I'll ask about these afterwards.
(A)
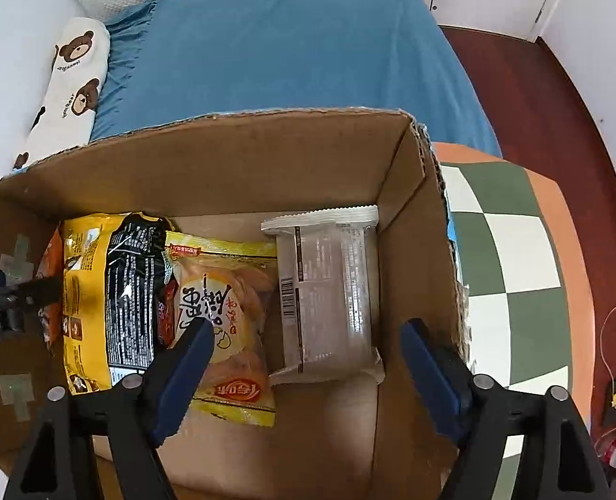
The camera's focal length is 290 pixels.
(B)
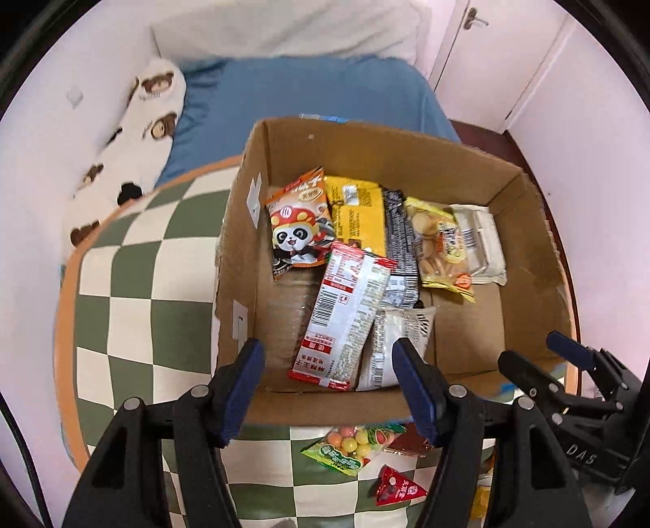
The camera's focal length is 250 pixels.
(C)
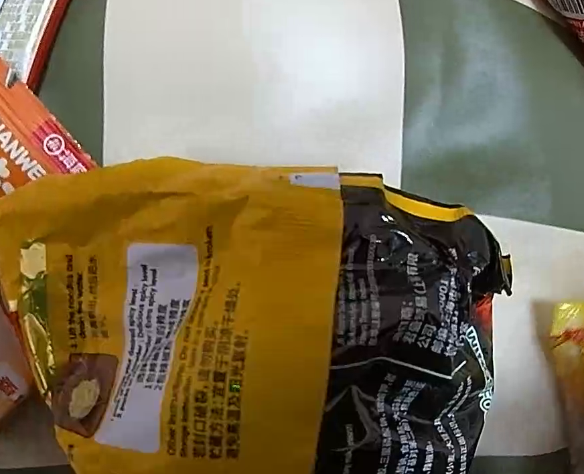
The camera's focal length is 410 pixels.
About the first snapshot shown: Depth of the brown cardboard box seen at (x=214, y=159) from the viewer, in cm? The brown cardboard box seen at (x=214, y=159) lies at roughly 14.2 centimetres from the camera.
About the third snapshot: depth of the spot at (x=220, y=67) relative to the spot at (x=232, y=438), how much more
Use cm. Taking the spot at (x=232, y=438) as the reference, the spot at (x=220, y=67) is farther away by 3.2 centimetres.
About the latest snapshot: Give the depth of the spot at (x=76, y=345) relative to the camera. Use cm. The z-distance from the camera to the spot at (x=76, y=345) is 8.1 centimetres.
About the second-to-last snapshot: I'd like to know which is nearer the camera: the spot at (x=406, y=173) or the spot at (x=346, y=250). Of the spot at (x=406, y=173) and the spot at (x=346, y=250), the camera is closer to the spot at (x=346, y=250).
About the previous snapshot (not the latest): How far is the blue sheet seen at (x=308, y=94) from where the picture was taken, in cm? The scene depth at the blue sheet seen at (x=308, y=94) is 83.8 centimetres.
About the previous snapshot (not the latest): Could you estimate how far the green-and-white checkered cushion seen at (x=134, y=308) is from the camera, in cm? From the lens, the green-and-white checkered cushion seen at (x=134, y=308) is about 22.2 centimetres away.
